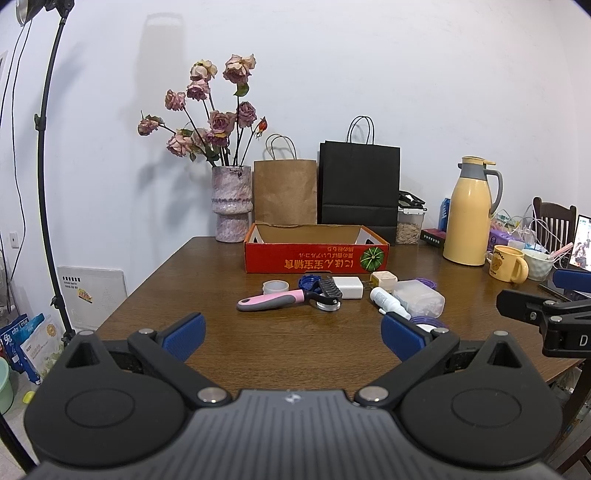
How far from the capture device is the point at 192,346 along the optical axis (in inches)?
4.78

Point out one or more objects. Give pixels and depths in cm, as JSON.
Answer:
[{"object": "red cardboard box", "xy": [316, 254], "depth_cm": 59.9}, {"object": "pink-handled pet comb", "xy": [286, 297], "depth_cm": 44.5}, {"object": "white charger", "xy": [347, 287], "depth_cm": 48.1}, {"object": "beige cube", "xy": [383, 280], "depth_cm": 50.8}, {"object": "black bag", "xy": [359, 188], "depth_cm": 82.8}, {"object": "brown bag", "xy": [284, 191], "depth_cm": 86.5}]

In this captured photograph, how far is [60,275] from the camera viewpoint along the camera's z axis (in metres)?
0.95

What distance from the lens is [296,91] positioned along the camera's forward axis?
0.84m

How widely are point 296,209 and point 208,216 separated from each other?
0.32 m

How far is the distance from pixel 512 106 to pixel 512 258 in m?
0.89

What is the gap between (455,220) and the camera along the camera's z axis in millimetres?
693

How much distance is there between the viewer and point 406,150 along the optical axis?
0.91 meters

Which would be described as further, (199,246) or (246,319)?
(199,246)

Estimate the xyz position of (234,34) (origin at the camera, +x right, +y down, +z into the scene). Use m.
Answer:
(-0.213, -0.758, 0.757)

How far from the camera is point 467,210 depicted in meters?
0.65

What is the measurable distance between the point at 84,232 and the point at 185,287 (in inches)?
30.96

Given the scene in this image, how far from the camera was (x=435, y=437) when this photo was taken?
0.04 meters

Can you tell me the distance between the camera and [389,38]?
0.78 metres

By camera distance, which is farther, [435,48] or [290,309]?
[435,48]

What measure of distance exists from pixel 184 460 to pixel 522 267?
29.08 inches

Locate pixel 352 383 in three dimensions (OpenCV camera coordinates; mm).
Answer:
(67, 156, 281)
